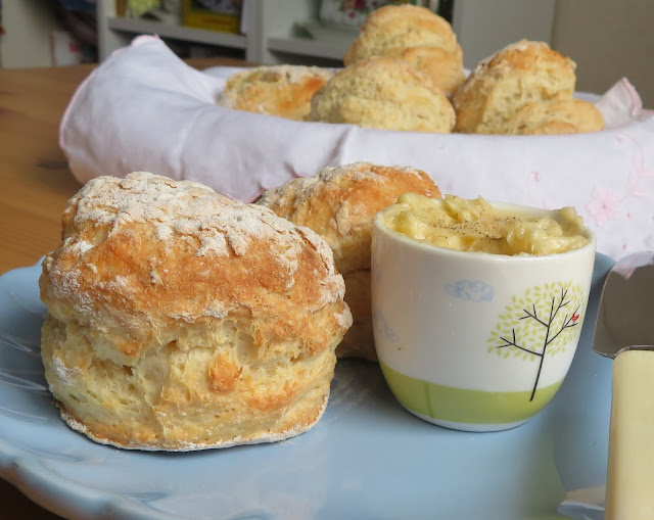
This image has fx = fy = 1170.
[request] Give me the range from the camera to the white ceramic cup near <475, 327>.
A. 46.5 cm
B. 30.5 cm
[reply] B
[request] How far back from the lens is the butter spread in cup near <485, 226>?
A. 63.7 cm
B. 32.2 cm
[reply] B
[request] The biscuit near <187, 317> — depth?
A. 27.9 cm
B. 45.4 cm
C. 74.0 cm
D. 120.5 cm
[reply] A
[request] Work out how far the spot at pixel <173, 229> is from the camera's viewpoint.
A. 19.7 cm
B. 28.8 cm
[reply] B
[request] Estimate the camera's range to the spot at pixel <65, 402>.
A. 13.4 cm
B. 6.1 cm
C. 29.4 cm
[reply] C
